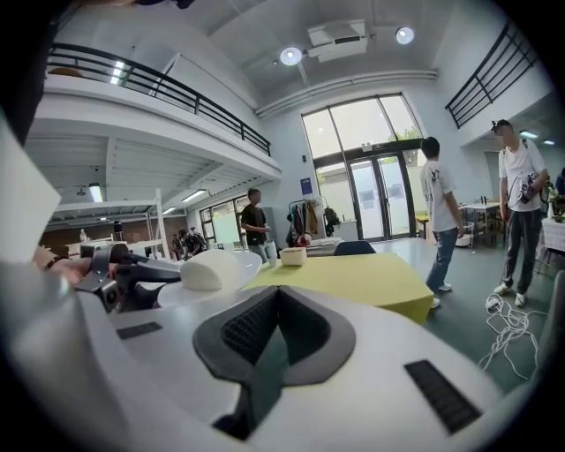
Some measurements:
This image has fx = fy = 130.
If I'm looking through this camera, how far away is the table at (353, 274)?
75 cm
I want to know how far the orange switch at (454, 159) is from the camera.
Orange switch not visible
